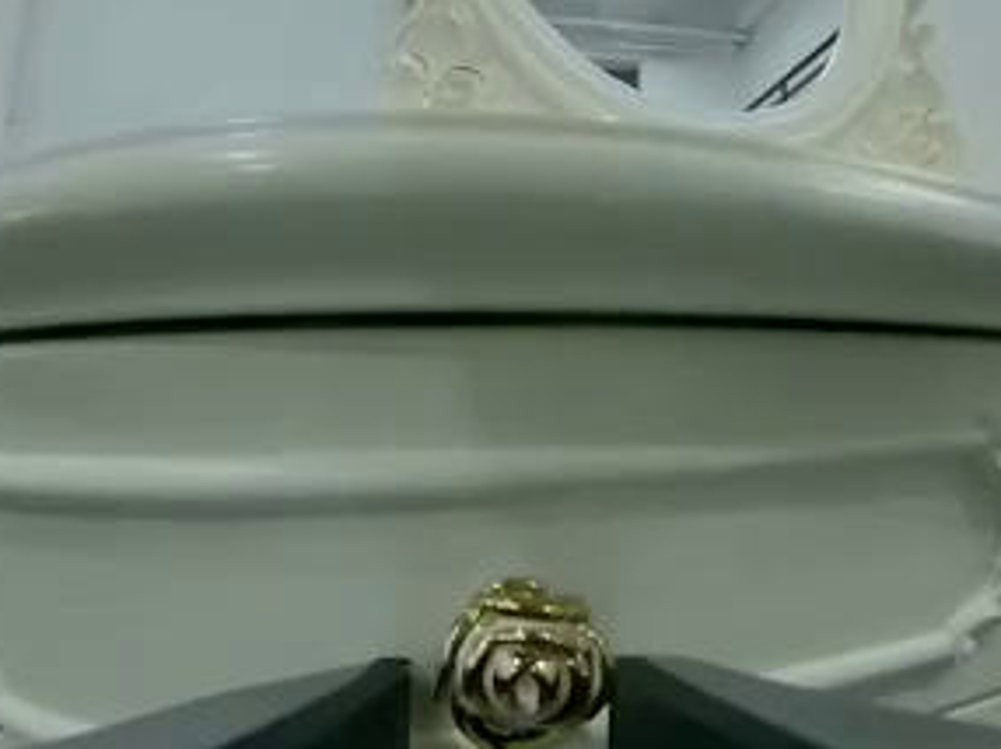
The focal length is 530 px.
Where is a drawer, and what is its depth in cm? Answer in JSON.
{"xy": [138, 526], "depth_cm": 9.9}
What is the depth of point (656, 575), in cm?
11.0
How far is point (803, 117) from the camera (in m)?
0.459
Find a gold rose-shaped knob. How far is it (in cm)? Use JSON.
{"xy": [526, 670], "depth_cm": 9.5}
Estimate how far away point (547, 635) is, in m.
0.098
